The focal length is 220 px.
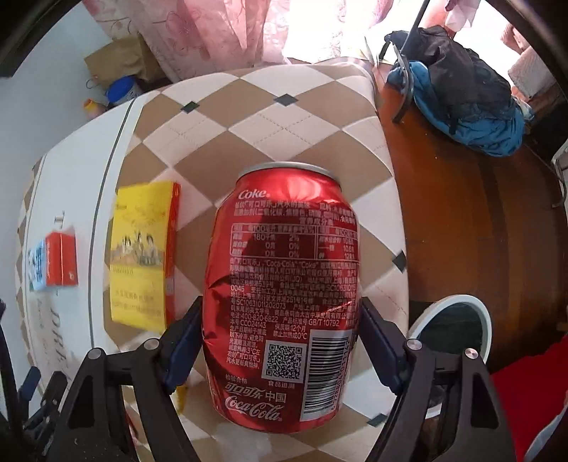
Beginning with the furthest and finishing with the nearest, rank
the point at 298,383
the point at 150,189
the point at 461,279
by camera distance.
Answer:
the point at 461,279
the point at 150,189
the point at 298,383

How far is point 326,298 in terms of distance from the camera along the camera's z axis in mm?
77

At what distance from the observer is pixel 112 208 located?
144 mm

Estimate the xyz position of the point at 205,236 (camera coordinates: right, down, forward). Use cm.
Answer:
(-5.0, -0.3, 13.6)

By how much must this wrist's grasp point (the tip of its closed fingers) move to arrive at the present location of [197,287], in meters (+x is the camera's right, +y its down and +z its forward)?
(-0.056, -0.007, 0.002)

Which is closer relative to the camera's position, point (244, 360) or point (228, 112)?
point (244, 360)

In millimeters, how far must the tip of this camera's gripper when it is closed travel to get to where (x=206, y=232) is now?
66

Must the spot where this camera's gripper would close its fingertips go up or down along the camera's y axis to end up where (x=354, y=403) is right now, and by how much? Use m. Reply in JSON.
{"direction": "down", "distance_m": 0.076}

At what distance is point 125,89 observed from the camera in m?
0.508

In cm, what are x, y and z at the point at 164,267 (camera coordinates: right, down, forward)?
(-7.4, 1.7, 12.3)

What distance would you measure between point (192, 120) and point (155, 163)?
0.046m

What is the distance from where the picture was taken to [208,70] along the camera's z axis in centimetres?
51.9

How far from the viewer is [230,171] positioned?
0.140 meters

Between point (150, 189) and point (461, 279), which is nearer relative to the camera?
point (150, 189)

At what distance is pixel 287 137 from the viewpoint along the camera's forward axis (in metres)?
0.140

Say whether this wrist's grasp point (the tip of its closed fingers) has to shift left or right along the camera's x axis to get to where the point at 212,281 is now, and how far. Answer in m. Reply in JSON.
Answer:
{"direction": "left", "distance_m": 0.029}

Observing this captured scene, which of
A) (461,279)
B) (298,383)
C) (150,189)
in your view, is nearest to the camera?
(298,383)

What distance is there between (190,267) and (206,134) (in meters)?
0.099

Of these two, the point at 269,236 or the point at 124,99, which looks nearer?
the point at 269,236

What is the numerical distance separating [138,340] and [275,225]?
14.5 cm

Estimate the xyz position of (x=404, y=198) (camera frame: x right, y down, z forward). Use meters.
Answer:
(0.361, -0.127, 0.565)

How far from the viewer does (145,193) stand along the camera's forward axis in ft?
0.423

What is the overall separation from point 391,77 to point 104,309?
984mm

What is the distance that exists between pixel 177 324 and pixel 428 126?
0.896 m

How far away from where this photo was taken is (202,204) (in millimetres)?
138

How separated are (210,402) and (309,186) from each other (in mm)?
157

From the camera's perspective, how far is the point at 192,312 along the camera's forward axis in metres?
0.092
